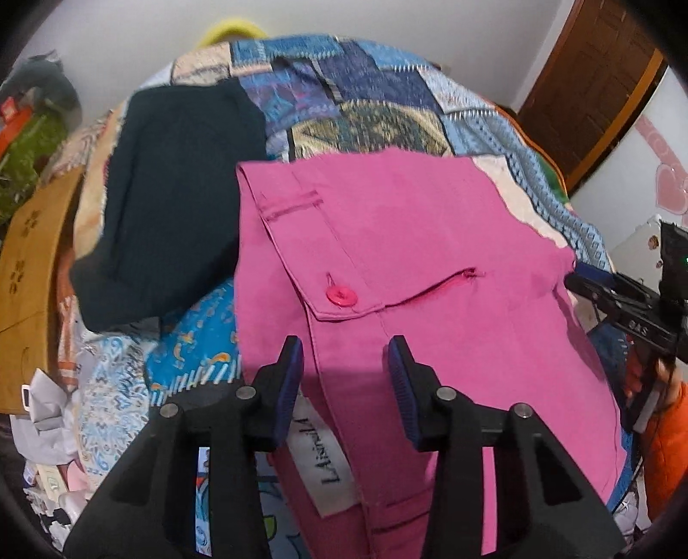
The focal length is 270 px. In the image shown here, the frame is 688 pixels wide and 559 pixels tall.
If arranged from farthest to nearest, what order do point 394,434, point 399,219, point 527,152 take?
point 527,152 → point 399,219 → point 394,434

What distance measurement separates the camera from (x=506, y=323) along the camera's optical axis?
0.565ft

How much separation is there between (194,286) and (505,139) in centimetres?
52.5

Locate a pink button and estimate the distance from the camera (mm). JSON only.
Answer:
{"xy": [340, 296], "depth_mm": 144}

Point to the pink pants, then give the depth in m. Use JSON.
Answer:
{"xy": [409, 257], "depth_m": 0.182}

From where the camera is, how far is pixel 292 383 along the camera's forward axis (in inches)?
3.65

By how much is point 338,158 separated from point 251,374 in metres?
0.214

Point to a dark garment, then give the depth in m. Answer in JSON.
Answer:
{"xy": [171, 206], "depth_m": 0.213}

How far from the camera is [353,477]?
82mm

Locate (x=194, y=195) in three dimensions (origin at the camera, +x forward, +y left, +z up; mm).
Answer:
(216, 145, 79)

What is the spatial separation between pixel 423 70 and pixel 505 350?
55.8 centimetres

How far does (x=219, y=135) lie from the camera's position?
0.243m

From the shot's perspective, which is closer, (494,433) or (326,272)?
(494,433)

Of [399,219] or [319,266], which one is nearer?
[319,266]

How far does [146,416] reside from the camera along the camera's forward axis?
0.595 feet

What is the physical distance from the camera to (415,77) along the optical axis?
0.417m

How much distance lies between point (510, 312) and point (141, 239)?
34.1 centimetres

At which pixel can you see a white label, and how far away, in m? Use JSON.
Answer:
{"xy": [323, 464], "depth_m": 0.084}

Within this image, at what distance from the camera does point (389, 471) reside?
0.088 m

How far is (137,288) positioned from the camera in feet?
0.628

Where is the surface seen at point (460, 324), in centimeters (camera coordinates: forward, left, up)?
(16.1, -7.6, -3.1)
